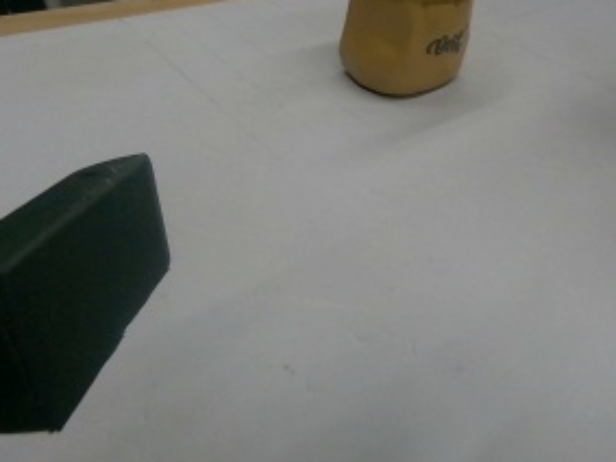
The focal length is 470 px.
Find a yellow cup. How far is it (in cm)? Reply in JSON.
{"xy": [410, 7], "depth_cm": 26.2}
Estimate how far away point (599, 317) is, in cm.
18.0
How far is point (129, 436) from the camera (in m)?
0.132
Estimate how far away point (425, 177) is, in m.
0.238
